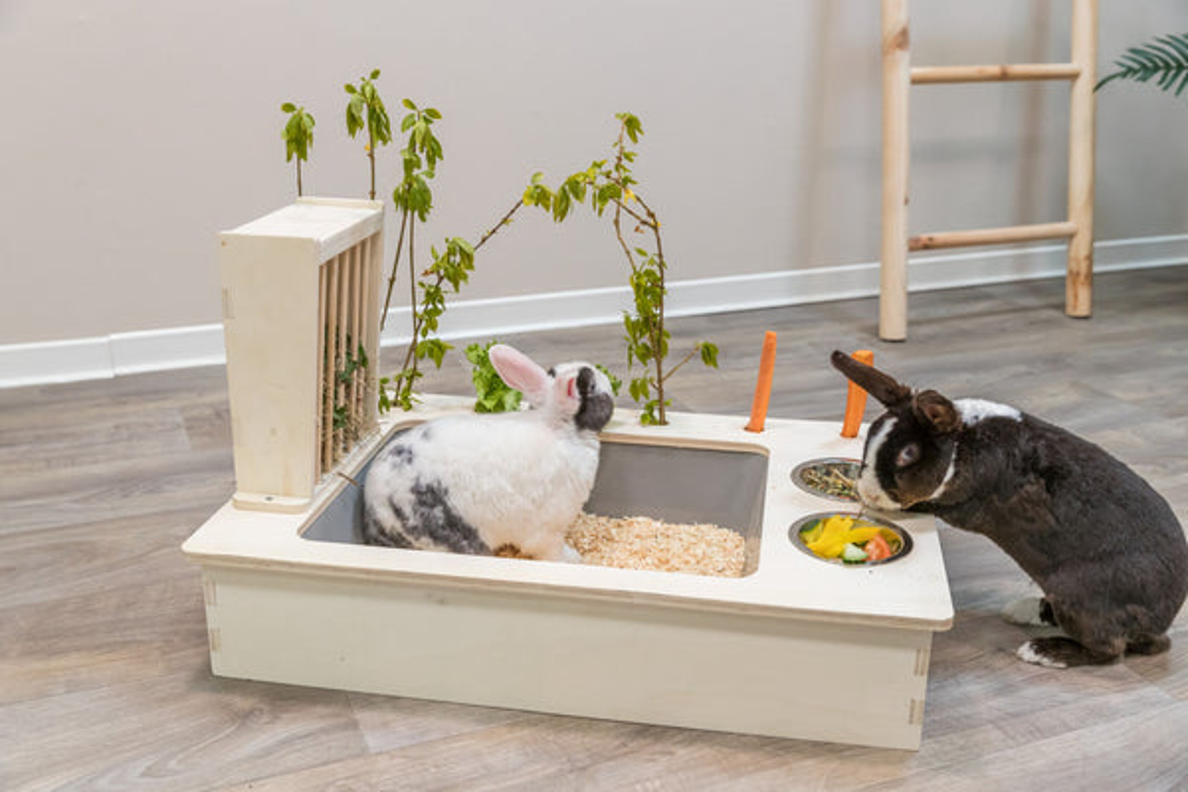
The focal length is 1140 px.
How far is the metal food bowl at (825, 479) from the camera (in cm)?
151.6
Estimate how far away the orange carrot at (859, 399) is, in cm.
157.3
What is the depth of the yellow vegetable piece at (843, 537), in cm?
132.7
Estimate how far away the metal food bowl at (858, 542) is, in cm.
134.0
